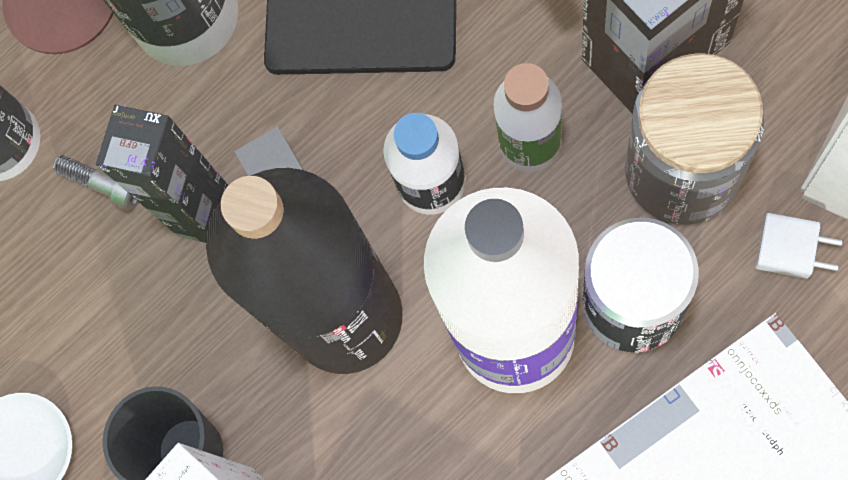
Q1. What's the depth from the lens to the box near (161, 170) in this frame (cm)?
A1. 84.4 cm

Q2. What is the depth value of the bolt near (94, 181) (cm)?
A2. 100.9 cm

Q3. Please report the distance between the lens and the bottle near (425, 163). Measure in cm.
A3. 90.7 cm

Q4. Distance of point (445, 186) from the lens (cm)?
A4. 94.1 cm

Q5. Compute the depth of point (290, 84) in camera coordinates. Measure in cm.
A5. 103.4 cm

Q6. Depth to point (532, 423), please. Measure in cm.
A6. 94.9 cm

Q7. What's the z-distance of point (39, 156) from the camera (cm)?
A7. 104.1 cm

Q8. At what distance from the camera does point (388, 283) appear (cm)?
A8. 90.3 cm

